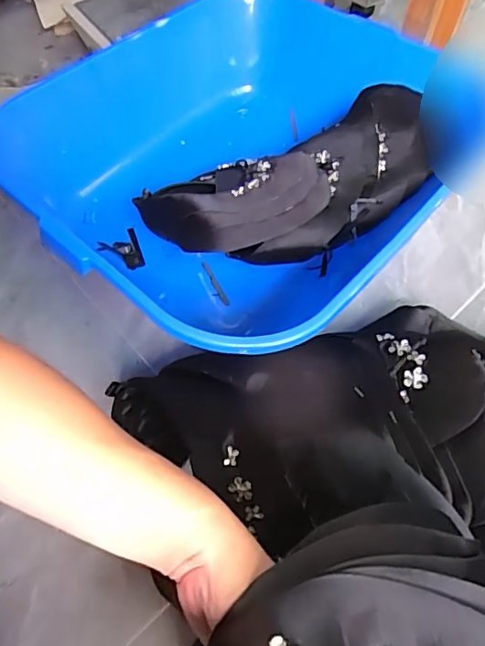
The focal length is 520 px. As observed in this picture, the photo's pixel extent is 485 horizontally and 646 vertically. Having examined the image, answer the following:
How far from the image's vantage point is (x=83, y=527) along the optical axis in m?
0.328

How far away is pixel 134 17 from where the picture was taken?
2.829 ft

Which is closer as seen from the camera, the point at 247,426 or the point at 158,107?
the point at 247,426

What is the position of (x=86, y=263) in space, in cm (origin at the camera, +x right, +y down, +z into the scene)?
(-16.3, -6.3, 52.7)

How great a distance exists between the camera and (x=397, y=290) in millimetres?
748

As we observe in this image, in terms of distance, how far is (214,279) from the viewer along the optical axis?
71.7cm

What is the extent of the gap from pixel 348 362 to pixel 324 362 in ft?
0.076

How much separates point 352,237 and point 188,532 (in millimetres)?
493

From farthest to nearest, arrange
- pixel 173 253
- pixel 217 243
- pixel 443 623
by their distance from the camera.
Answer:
pixel 173 253 > pixel 217 243 > pixel 443 623

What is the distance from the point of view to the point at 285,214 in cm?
68.7

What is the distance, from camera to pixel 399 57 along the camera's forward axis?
2.669 ft

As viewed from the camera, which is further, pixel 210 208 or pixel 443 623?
pixel 210 208

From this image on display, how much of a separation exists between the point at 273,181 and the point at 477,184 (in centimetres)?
32.4

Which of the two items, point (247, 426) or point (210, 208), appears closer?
point (247, 426)

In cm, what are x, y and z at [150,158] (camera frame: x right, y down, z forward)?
(-15.0, -26.9, 80.9)

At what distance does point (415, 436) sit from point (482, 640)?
21.2 centimetres

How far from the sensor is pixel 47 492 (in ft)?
1.054

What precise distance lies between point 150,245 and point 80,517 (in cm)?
48.3

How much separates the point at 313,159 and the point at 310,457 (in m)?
0.423

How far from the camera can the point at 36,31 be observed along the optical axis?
3.234 feet

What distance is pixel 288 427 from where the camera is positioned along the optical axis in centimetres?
49.9

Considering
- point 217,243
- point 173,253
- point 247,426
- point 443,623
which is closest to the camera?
point 443,623

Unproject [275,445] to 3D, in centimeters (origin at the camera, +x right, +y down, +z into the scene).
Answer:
(2.7, 10.3, 48.7)
